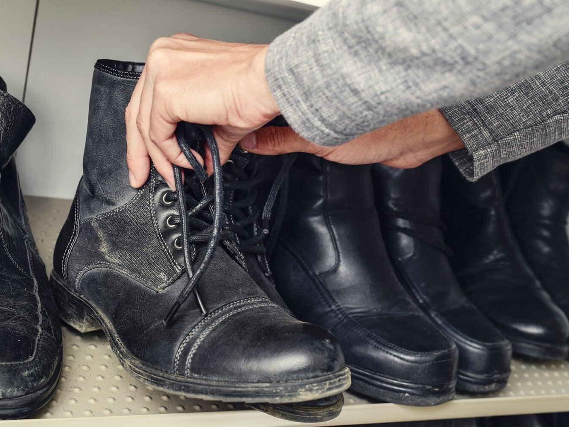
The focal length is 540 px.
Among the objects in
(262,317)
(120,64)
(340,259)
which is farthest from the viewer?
(340,259)

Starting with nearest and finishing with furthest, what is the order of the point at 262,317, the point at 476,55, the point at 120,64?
1. the point at 476,55
2. the point at 262,317
3. the point at 120,64

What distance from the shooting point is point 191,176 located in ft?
1.77

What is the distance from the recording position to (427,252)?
79 cm

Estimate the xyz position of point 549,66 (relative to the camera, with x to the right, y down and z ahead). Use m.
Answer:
(0.17, -0.10, 0.35)

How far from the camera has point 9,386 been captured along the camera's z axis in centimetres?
42

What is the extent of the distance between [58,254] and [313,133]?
1.20 feet

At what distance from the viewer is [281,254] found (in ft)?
2.39

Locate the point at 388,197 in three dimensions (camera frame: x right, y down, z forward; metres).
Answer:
(0.15, -0.02, 0.80)

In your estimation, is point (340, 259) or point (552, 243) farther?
point (552, 243)

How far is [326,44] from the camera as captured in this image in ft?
1.20

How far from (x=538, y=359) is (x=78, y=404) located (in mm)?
672

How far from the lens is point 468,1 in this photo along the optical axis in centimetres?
32

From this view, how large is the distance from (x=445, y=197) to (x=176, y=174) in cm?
60

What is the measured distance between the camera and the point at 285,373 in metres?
0.44

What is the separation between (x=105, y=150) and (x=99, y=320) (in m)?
0.18

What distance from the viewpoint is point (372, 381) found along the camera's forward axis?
23.9 inches

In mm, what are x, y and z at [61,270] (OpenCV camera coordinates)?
(-252, 64, 608)

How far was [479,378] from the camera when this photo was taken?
67cm

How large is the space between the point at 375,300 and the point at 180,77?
372 millimetres

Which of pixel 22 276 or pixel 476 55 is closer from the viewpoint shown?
pixel 476 55

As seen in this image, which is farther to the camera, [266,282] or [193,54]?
[266,282]

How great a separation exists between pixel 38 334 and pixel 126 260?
0.36 ft
